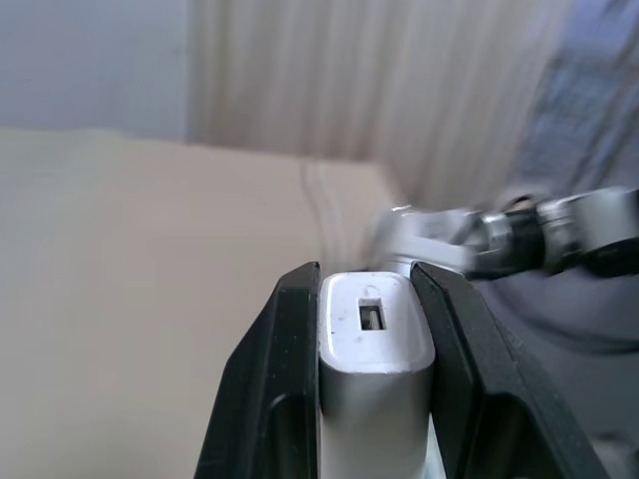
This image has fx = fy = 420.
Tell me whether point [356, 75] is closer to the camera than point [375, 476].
no
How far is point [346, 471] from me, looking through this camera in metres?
0.084m
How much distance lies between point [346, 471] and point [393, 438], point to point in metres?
0.014m
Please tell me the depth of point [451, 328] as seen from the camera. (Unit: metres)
0.070m
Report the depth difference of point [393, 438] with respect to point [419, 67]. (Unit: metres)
-1.109m
